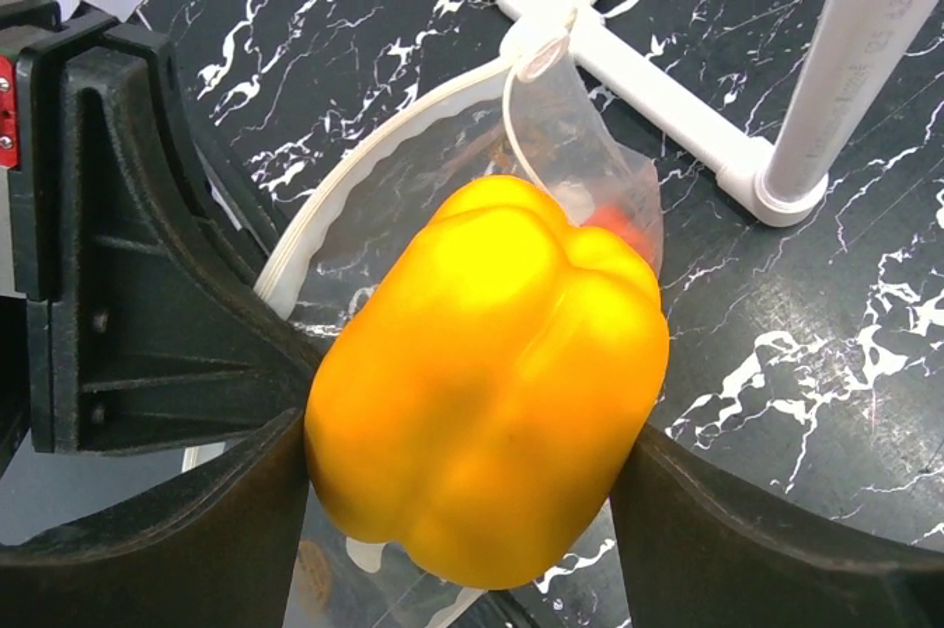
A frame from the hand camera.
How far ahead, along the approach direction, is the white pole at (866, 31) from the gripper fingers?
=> 7.9 cm
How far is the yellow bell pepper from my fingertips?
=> 3.9 cm
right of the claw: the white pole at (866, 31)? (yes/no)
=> Yes
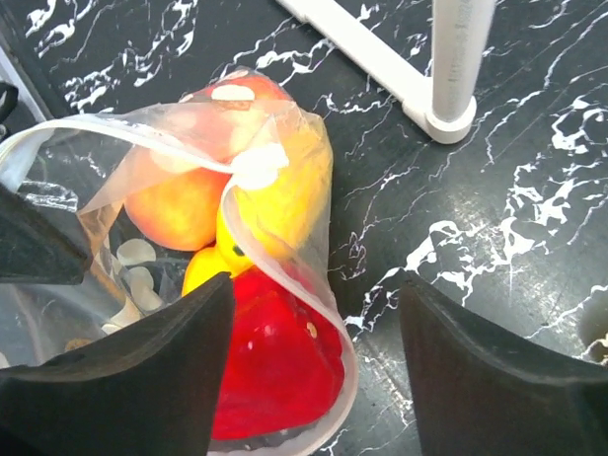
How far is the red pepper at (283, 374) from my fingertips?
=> 6.0 cm
